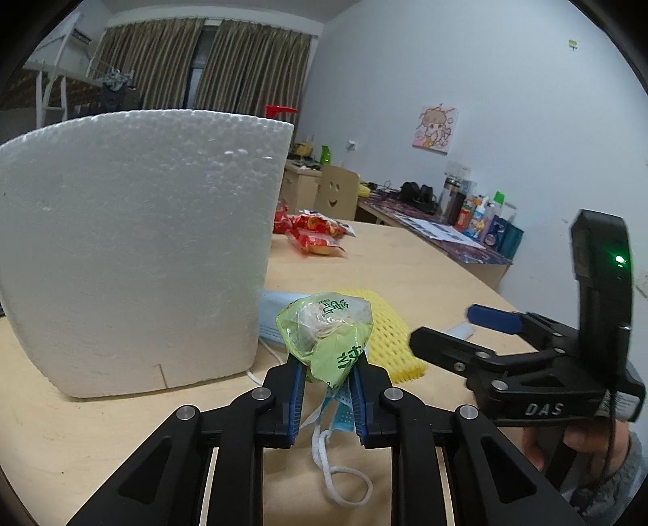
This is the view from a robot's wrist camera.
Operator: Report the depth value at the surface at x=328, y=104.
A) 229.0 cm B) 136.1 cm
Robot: A)
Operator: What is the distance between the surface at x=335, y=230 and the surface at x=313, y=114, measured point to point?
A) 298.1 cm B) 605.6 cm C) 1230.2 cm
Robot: A)
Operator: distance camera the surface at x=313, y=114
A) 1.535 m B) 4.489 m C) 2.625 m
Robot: C)
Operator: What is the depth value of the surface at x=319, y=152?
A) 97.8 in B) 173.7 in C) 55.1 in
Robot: A)
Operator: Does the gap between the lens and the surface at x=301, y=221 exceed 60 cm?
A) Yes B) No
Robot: B)
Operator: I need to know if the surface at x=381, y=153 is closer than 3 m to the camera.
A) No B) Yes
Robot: B)
